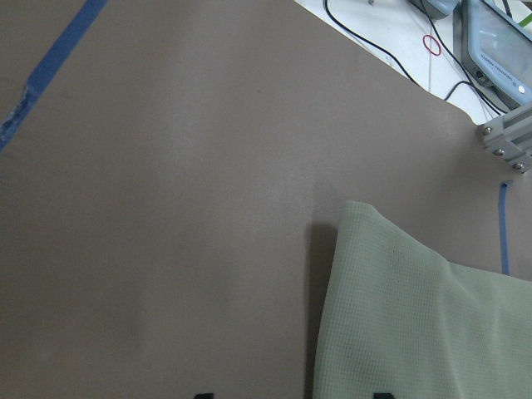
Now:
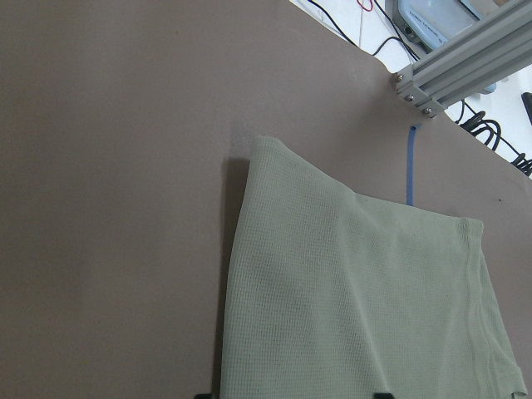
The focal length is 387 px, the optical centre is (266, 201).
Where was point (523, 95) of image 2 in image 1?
out of view
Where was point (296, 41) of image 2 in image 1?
[379, 93]
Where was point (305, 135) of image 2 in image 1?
[393, 196]
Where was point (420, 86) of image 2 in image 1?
[512, 140]
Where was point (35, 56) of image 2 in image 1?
[120, 120]
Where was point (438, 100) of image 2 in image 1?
[531, 154]
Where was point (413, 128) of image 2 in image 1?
[504, 185]
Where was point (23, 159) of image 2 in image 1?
[104, 235]
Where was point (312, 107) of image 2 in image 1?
[399, 165]
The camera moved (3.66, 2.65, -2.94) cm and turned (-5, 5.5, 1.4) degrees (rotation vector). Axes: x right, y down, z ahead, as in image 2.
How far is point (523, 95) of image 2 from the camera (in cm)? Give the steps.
Match in image 1: out of view, so can't triangulate
Depth ≈ 97.5 cm
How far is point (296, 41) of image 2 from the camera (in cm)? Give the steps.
Match in image 1: (379, 93)
Lens distortion: small
Without the rotation = (379, 93) rotated by (5, -5.5, -1.4) degrees = (339, 56)
Parallax in x = 339 - 296 = 43 px
Pixels from centre = 339 - 266 = 73 px
Depth = (focal length * move right - pixels from centre * move ahead) / parallax = (387 * 3.66 - 73 * (-2.94)) / 43 = (1416.42 - (-214.62)) / 43 = 1631.04 / 43 = 37.9 cm
